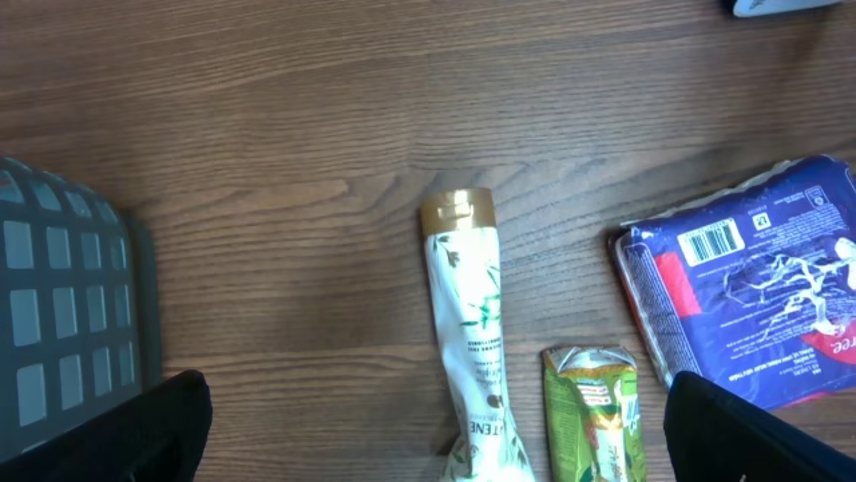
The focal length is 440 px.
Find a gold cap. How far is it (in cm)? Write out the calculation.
Location: (456, 209)
Opposite edges: (422, 216), (493, 205)
Apparent size = √((493 − 422)² + (216 − 205)²) = 72 px
Real size ≈ 4.6 cm
Distance from the camera = focal length × real size / apparent size = 440 × 4.6 / 72 = 28.1 cm
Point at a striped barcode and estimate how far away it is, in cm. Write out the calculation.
Location: (712, 241)
Opposite edges: (683, 251), (737, 233)
Apparent size = √((737 − 683)² + (251 − 233)²) = 57 px
Real size ≈ 3.1 cm
Distance from the camera = focal length × real size / apparent size = 440 × 3.1 / 57 = 23.9 cm
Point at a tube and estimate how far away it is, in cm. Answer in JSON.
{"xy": [488, 457], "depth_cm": 24.8}
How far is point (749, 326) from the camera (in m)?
0.241
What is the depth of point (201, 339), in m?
0.322
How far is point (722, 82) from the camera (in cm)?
30.6
